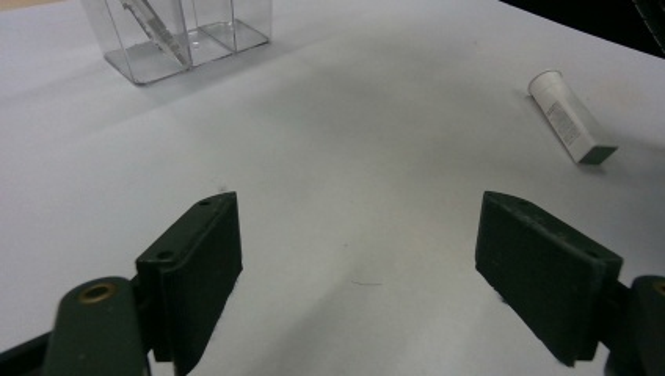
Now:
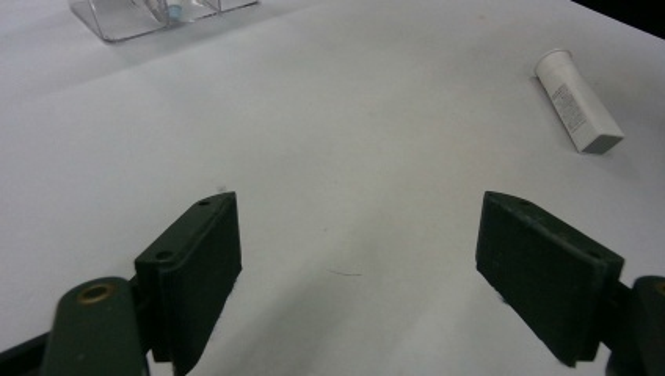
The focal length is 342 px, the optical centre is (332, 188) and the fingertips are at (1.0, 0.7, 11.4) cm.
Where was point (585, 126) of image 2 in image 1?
[580, 139]
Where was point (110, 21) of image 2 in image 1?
[140, 66]
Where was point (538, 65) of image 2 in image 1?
[531, 84]
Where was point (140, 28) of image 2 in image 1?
[166, 71]
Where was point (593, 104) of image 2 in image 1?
[586, 118]
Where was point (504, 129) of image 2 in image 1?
[503, 145]
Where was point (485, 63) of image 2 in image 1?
[481, 85]
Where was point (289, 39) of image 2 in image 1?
[299, 73]
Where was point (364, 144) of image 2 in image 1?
[372, 163]
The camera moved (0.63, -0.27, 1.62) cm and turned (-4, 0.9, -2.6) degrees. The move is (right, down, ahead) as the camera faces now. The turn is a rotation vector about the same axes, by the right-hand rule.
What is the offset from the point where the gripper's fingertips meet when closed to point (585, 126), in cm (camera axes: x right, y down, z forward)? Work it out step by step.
Match in image 1: (580, 139)
Lens distortion: small
With the camera's turn undone = (580, 139) rotated by (4, -0.9, 2.6) degrees = (577, 126)
Shift in x = 577 − 585 = -8 px, too small to triangulate
Estimated depth ≈ 22.3 cm
Right of the camera ≈ 16.7 cm
Down from the camera ≈ -4.1 cm
Offset = (right, down, depth) − fingertips = (16.7, -4.1, 22.3) − (1.0, 0.7, 11.4) = (15.7, -4.8, 10.9) cm
Is that point where the fingertips would close? no
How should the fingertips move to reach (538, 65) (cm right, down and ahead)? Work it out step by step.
Match in image 1: (531, 84)
Lens distortion: small
With the camera's turn undone = (531, 84) rotated by (4, -0.9, 2.6) degrees = (533, 68)
Shift in x = 533 − 538 = -5 px, too small to triangulate
Estimated depth ≈ 27.0 cm
Right of the camera ≈ 16.5 cm
Down from the camera ≈ -9.9 cm
Offset = (right, down, depth) − fingertips = (16.5, -9.9, 27.0) − (1.0, 0.7, 11.4) = (15.5, -10.6, 15.6) cm
Is that point where the fingertips would close? no
